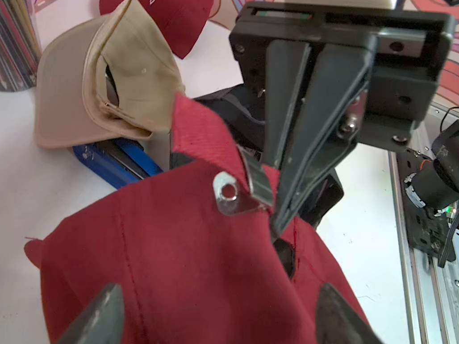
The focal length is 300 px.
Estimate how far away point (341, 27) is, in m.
0.141
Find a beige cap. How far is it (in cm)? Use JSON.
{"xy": [120, 41], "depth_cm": 42.9}
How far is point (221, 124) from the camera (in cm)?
10.1
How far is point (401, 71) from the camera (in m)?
0.140
